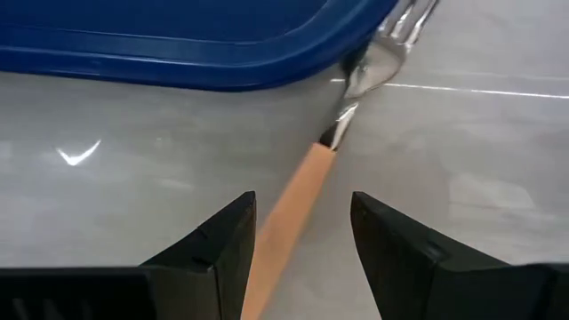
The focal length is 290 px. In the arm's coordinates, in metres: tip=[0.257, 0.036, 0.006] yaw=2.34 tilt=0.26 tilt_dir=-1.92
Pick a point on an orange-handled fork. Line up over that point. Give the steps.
Orange-handled fork: pixel (302, 192)
Spot straight below the gripper: (311, 199)
Gap right in the image ≈ -0.004 m
Gap up in the image ≈ 0.003 m
Image right, in the arm's axes = (cos(yaw), sin(yaw)) = (cos(2.34), sin(2.34)) = (-0.696, 0.718)
Image up, in the arm's axes = (-sin(yaw), cos(yaw)) = (-0.718, -0.696)
Move = gap right × image right + gap up × image up = -0.004 × (-0.696, 0.718) + 0.003 × (-0.718, -0.696) = (0.001, -0.005) m
New position = tip + move = (0.257, 0.036) + (0.001, -0.005) = (0.258, 0.031) m
Distance to move = √(0.001² + (-0.005)²) = 0.005 m
Lined up already (within 0.02 m)? 0.005 < 0.02, so yes
